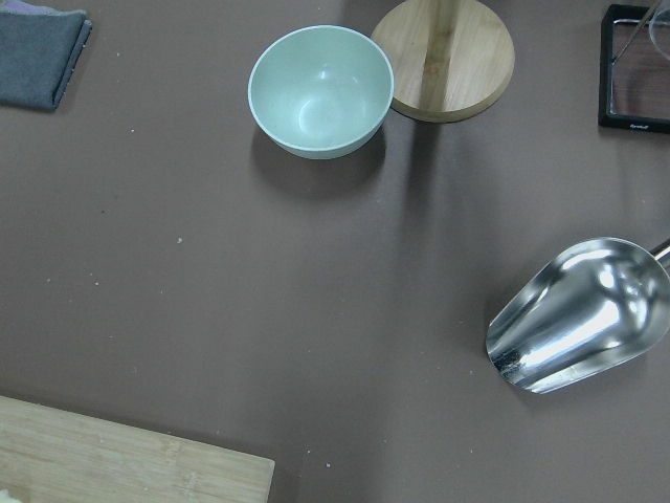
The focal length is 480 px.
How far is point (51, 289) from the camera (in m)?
0.47
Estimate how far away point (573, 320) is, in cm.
39.2
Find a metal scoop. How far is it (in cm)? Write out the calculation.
Position in the image: (594, 309)
Opposite edges: (561, 252), (607, 368)
Size in the image = sqrt((607 - 561)**2 + (368 - 252)**2) = 125 px
True size ~ 9.6 cm
Depth = focal length * true size / size in the image = 480 * 9.6 / 125 = 36.9 cm
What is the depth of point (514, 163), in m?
0.46
